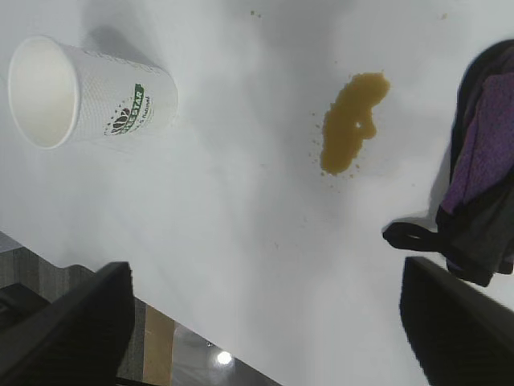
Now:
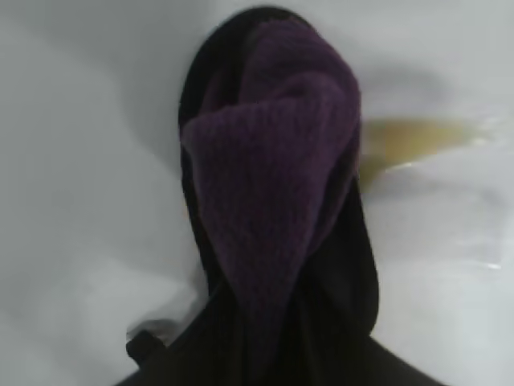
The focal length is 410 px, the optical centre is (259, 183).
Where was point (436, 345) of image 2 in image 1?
[423, 176]
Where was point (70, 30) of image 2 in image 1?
[265, 49]
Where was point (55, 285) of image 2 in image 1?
[248, 165]
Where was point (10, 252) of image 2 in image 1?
[231, 150]
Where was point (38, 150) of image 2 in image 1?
[248, 101]
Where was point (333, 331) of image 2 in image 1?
on the gripper
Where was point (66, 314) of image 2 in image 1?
[251, 180]
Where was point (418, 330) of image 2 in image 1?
[413, 168]
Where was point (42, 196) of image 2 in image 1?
[247, 121]
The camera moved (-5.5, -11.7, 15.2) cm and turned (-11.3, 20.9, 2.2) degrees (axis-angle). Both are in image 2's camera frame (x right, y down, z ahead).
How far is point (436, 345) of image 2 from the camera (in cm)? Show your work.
Match in image 1: (423, 176)
Lens distortion: small
With the camera's turn undone = (423, 176) rotated by (11.3, -20.9, -2.2) degrees = (265, 93)
Disparity in y = 93 - 345 = -252 px
Pixels from centre = 93 - 183 = -90 px
Depth = (focal length · move down - pixels from centre · move ahead) / disparity = (410 · (-11.7) - (-90) · 15.2) / (-252) = (-4797 - (-1368)) / (-252) = -3429 / (-252) = 13.6 cm
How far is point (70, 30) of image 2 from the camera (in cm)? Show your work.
Match in image 1: (265, 49)
Lens distortion: small
With the camera's turn undone = (265, 49) rotated by (11.3, -20.9, -2.2) degrees = (94, -60)
Disparity in y = -60 - 30 = -90 px
Pixels from centre = -60 - 183 = -243 px
Depth = (focal length · move down - pixels from centre · move ahead) / disparity = (410 · (-11.7) - (-243) · 15.2) / (-90) = (-4797 - (-3693.6)) / (-90) = -1103.4 / (-90) = 12.3 cm
